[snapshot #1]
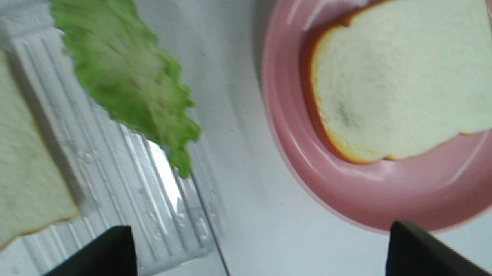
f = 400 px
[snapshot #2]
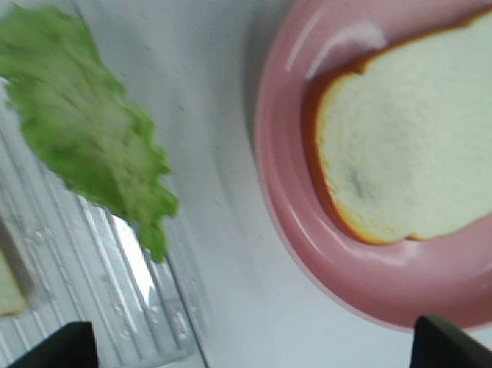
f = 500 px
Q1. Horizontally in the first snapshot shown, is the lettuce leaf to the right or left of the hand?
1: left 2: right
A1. 1

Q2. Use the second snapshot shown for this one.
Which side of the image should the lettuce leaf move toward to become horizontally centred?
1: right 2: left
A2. 1

